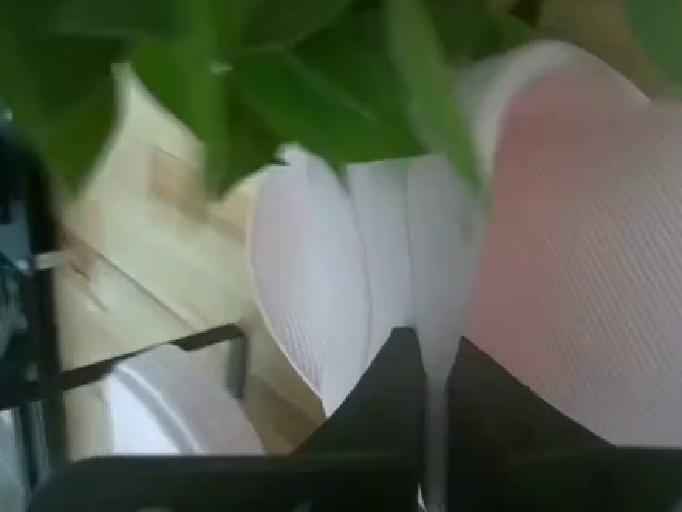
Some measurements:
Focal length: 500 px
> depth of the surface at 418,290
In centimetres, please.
~10.6 cm.
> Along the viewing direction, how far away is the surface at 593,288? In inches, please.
~5.4 in.
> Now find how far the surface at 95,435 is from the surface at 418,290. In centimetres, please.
~43.8 cm.
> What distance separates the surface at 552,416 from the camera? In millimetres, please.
~65 mm.
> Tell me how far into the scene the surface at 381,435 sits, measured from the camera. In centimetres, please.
~6.2 cm.
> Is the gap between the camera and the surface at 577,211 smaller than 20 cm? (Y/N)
Y.
